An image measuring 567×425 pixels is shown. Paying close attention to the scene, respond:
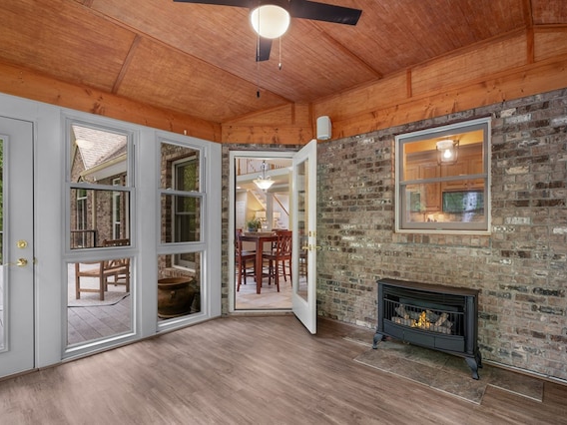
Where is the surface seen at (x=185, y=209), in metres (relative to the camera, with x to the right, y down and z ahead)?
(-1.40, -0.05, 4.52)

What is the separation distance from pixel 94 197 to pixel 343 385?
19.3ft

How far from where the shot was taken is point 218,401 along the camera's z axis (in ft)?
7.62

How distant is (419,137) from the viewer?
134 inches

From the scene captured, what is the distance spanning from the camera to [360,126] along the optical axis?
149 inches

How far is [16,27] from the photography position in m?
2.38

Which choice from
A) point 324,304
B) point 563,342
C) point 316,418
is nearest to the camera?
point 316,418

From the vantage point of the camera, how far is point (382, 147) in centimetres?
360

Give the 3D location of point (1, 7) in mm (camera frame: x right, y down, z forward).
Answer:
(-1953, -1421, 2212)

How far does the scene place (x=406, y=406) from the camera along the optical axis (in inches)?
88.9

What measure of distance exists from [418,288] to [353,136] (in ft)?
6.31

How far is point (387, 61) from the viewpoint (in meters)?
3.17

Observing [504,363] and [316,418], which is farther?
[504,363]

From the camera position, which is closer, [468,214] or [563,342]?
[563,342]

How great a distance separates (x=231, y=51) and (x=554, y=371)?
12.6 feet

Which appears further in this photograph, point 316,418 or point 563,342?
point 563,342

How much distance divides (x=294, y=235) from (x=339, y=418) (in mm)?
2421

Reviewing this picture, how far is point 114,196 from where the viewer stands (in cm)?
569

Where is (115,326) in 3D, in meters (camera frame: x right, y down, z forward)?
(-2.05, 1.39, 3.89)

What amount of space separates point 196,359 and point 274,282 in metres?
3.73

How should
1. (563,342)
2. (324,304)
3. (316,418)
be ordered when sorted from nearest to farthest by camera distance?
(316,418), (563,342), (324,304)

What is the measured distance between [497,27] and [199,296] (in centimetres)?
438

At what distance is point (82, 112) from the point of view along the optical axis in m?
3.10
